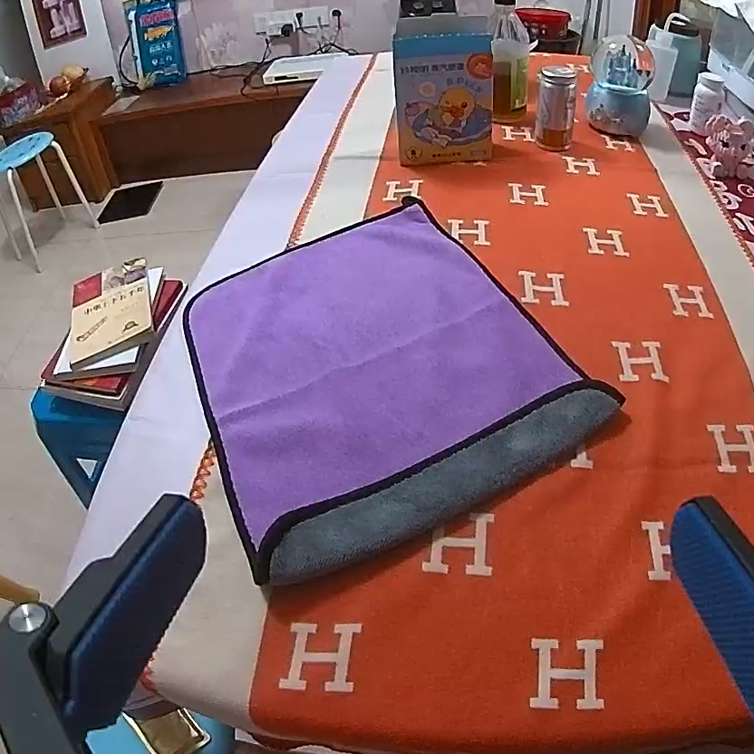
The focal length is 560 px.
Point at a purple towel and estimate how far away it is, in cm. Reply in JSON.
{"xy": [377, 389], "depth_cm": 44.7}
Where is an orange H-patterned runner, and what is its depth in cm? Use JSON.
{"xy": [537, 631], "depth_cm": 31.1}
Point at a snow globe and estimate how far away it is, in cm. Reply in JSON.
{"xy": [618, 107], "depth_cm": 74.1}
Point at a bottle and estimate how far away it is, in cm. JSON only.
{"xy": [507, 33], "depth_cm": 70.7}
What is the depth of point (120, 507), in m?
0.372
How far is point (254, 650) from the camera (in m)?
0.302
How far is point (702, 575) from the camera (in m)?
0.095
